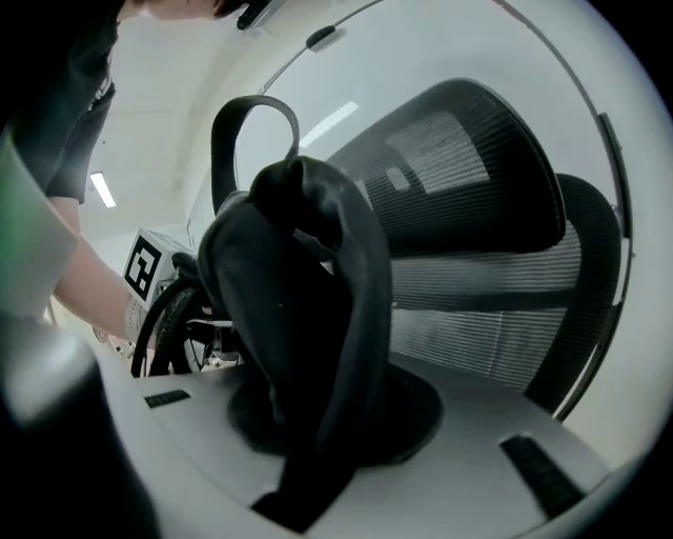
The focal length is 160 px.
### Estimate the camera's range to the looped strap at (252, 131). I need it in inches. A rough figure will do.
21

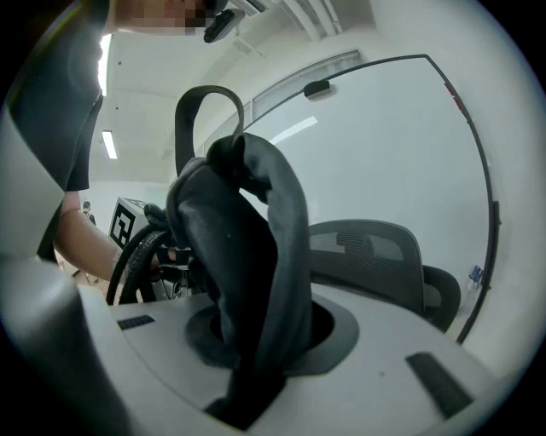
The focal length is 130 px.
### Estimate the camera's range to the chair at (371, 256). I need it in inches. A rough figure will do.
9

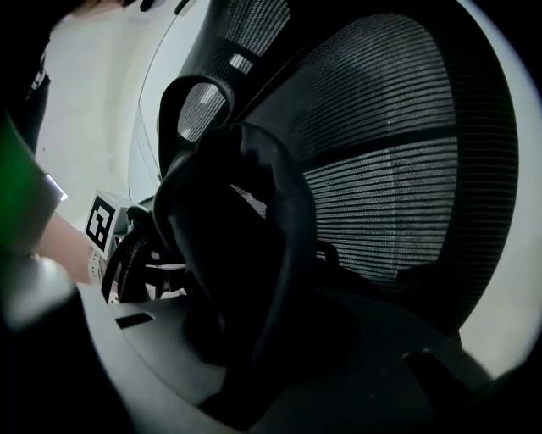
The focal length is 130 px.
### Estimate the camera's range to point (197, 105). I need it in inches. A rough figure will do.
11

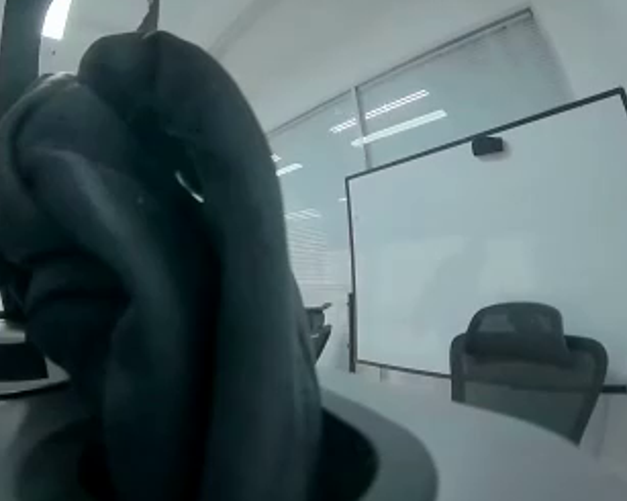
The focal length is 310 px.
### Estimate the camera's range to point (454, 307). I need it in inches. A rough figure will do.
49

